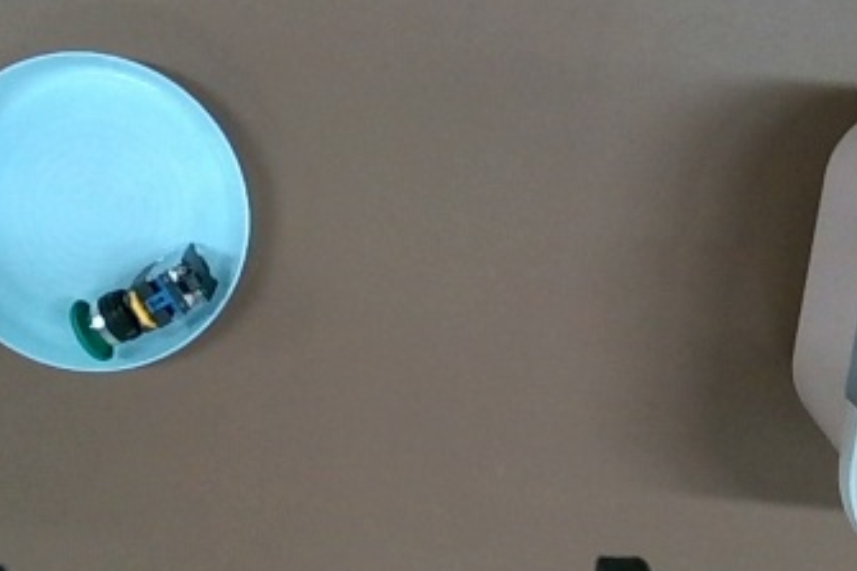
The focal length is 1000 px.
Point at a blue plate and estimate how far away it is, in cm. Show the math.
Location: (75, 167)
Edge pixels: (86, 55), (86, 369)
Span in the image = 369 - 55 = 314 px
Actual span ≈ 18.2 cm
Depth = focal length * actual span / span in the image = 1000 * 18.2 / 314 = 58.0 cm
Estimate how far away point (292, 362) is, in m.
0.59
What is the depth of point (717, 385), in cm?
59.2
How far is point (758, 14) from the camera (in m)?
0.55
